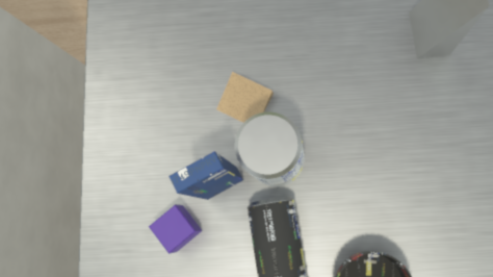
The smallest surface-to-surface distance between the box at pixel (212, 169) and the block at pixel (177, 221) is 26 mm.
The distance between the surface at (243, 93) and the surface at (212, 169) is 171 mm.
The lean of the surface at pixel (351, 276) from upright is 90 degrees.
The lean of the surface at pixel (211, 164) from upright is 90 degrees.
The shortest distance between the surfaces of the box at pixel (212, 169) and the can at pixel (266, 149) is 13 mm.
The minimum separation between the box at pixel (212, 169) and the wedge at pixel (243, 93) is 51 mm.
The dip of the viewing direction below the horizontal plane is 79 degrees.
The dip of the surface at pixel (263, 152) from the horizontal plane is 0 degrees.
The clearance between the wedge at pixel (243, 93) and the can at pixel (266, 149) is 12 mm.
